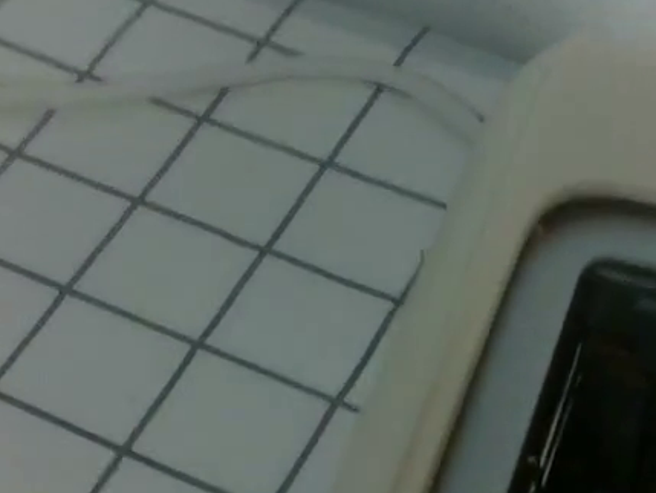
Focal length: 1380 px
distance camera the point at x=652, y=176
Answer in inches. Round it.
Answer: approx. 8 inches
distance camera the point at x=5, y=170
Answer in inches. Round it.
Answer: approx. 19 inches
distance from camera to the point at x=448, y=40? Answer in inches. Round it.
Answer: approx. 19 inches
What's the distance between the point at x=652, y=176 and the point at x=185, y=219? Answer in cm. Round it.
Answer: approx. 26 centimetres
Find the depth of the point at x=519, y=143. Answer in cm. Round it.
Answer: approx. 21 centimetres
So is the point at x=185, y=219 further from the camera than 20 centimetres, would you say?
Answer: yes
